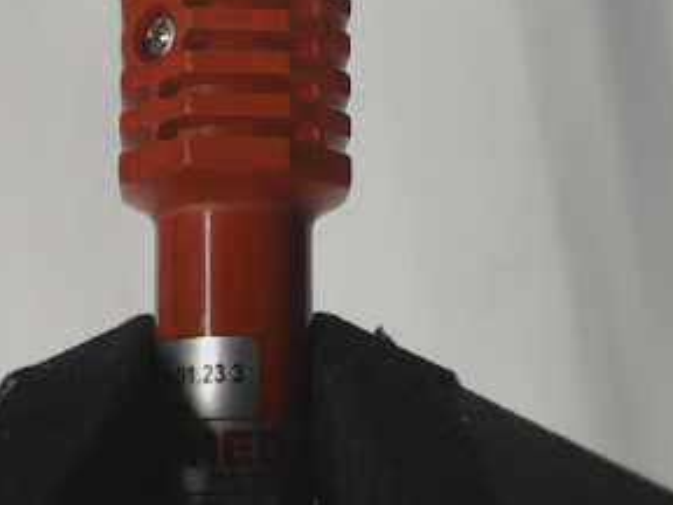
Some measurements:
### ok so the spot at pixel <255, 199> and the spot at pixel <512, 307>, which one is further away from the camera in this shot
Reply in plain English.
Of the pair the spot at pixel <255, 199> and the spot at pixel <512, 307>, the one farther out is the spot at pixel <512, 307>.

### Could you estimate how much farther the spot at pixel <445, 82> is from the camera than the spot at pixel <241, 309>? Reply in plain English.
The spot at pixel <445, 82> is more remote from the camera than the spot at pixel <241, 309> by 12.2 cm.

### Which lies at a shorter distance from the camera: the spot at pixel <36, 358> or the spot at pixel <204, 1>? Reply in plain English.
Comparing the spot at pixel <36, 358> with the spot at pixel <204, 1>, the nearer to the camera is the spot at pixel <204, 1>.

